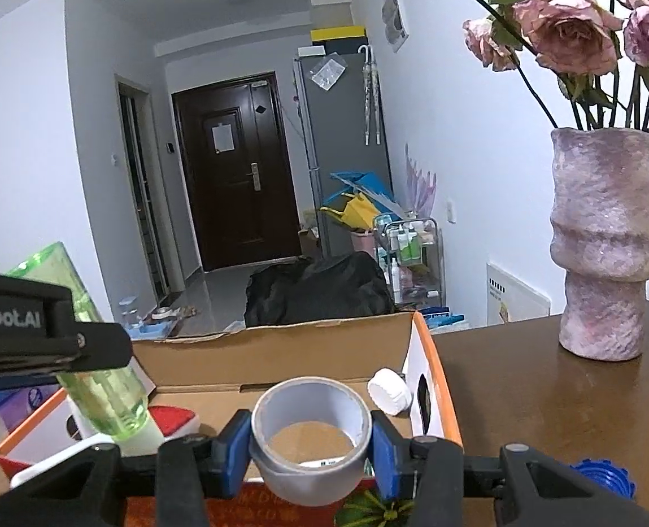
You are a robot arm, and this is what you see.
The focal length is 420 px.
(1) is the white cap at pixel (x=390, y=391) behind the spot at (x=497, y=168) depth-wise
Solution: no
(2) Between the spot at (x=506, y=411) and the spot at (x=260, y=25), which is nearer the lens?
Solution: spot at (x=506, y=411)
(3) Distance from camera to the spot at (x=163, y=281): does it exceed 2000 millimetres?
Solution: yes
(4) Depth reading at the spot at (x=436, y=39), in millimetres?
Solution: 1433
(5) How far is the spot at (x=514, y=269) from where the picture was taken, in millimetres?
Solution: 1168
(6) the depth at the spot at (x=374, y=522), in millimetres?
Solution: 189
